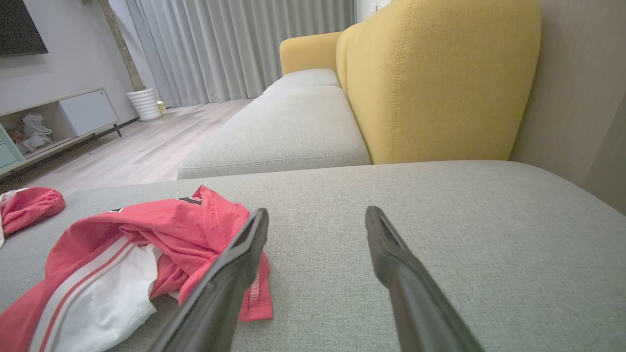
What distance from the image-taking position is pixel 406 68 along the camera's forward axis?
1.582 feet

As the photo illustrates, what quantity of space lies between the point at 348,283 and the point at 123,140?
2961 millimetres

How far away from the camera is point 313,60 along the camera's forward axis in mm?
2609

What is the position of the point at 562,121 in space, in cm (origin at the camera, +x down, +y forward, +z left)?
(-14.4, 44.3, -48.2)

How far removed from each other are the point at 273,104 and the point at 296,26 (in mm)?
2848

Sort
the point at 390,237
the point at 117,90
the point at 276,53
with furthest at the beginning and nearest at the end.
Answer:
1. the point at 276,53
2. the point at 117,90
3. the point at 390,237

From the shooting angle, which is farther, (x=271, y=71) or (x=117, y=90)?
(x=271, y=71)

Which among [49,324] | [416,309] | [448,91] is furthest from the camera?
[448,91]

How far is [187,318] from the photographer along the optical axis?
2.38 inches

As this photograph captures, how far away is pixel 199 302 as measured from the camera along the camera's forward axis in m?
0.065

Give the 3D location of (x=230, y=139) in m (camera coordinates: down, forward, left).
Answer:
(-0.174, 0.746, 0.257)

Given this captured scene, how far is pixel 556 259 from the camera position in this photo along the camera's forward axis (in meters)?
0.236

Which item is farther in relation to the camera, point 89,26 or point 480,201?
point 89,26

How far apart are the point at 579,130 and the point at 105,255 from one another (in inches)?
29.42

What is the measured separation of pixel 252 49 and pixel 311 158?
3.462 m

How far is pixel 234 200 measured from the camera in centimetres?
38.9

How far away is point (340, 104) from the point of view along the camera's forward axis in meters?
1.044

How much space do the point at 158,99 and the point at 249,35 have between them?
1.720 m

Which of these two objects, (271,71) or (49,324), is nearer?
(49,324)

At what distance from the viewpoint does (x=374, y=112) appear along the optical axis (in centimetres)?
63.8

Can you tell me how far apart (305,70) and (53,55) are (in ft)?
8.079

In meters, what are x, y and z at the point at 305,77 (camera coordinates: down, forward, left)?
(-1.006, 2.034, 0.064)

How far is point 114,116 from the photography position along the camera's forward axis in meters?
2.428
